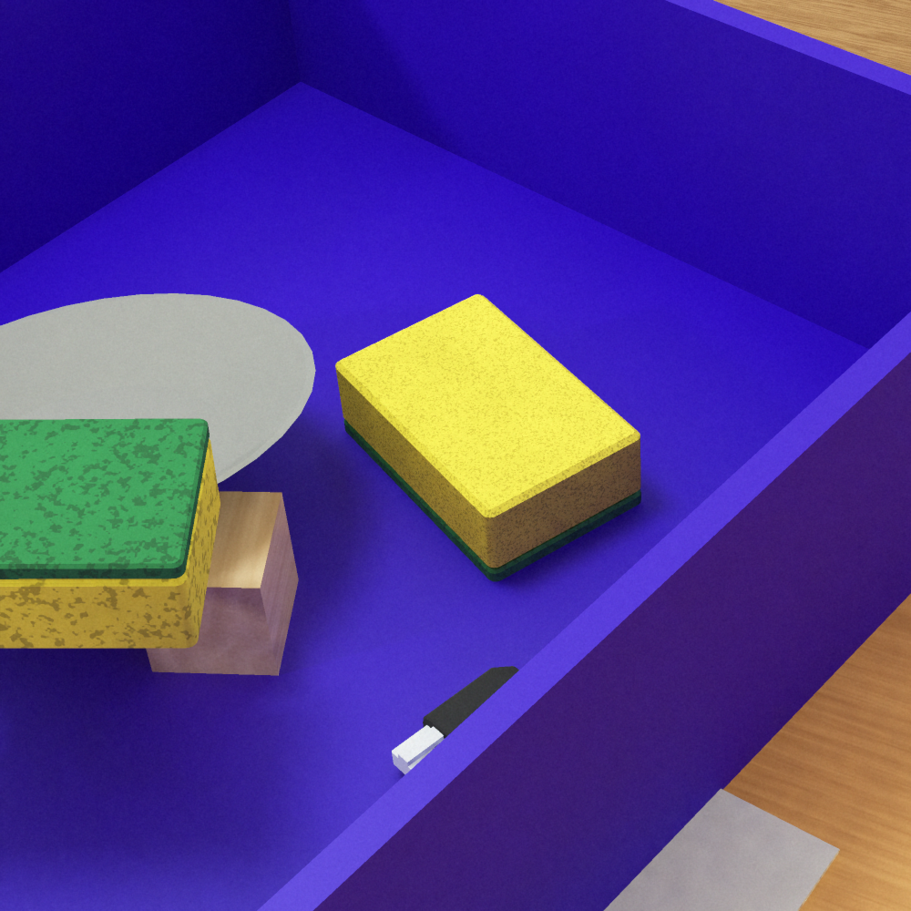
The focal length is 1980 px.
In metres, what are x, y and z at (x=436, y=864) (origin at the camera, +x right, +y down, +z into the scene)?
(-0.005, 0.101, 0.489)

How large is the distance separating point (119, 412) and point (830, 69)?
0.908 feet

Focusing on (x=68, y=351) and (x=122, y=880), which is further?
(x=68, y=351)

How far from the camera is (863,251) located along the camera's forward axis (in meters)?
0.726

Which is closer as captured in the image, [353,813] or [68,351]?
[353,813]

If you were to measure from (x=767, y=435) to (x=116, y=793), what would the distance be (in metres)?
0.267

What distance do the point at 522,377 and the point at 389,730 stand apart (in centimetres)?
14.1

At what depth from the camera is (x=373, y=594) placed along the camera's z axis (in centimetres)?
68.1

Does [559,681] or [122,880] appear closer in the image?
[559,681]

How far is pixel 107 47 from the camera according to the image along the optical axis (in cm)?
81.8

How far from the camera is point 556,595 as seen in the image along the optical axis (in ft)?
2.211

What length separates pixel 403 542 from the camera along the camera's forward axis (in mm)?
697

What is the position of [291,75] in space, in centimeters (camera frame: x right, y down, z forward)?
(-7.5, -17.5, 90.9)

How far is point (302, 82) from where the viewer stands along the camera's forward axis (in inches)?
36.01

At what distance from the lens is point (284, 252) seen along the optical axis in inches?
32.40

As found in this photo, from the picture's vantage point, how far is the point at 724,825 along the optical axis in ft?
1.977

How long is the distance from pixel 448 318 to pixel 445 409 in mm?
50
